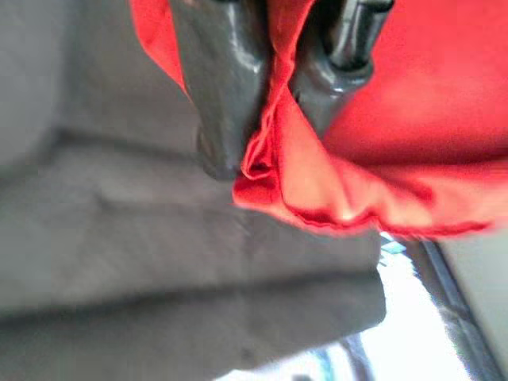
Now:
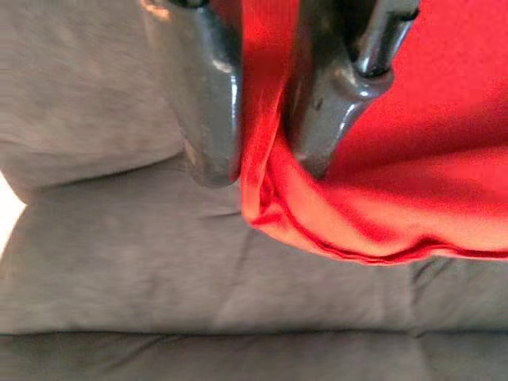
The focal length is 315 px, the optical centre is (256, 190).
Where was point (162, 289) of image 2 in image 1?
[16, 285]
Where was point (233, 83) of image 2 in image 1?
on the gripper
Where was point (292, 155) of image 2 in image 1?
moved
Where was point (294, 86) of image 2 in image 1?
on the gripper
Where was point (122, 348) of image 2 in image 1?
out of view
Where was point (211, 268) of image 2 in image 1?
[62, 264]
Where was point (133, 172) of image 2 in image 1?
out of view
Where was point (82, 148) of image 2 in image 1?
out of view
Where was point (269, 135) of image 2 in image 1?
moved
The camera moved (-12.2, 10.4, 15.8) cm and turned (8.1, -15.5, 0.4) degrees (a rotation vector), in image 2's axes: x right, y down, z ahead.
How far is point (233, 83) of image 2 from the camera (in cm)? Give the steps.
Same point in image 1: it moves with the camera, so can't triangulate
Depth ≈ 5.6 cm
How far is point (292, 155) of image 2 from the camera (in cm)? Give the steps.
Same point in image 1: it moved, so can't triangulate
Depth ≈ 7.3 cm
